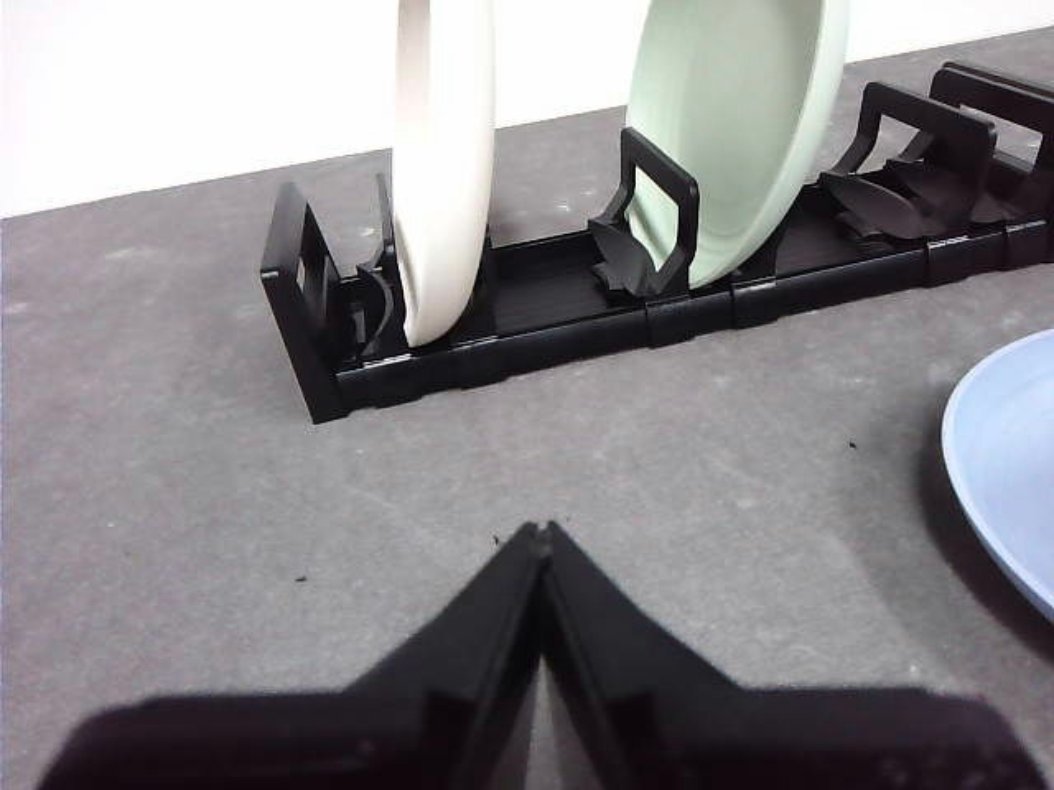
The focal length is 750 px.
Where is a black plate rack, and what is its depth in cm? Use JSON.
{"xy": [952, 209], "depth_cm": 38.3}
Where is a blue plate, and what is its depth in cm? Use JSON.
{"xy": [997, 435], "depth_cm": 28.1}
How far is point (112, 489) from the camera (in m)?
0.332
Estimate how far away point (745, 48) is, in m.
0.375
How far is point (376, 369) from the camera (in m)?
0.348
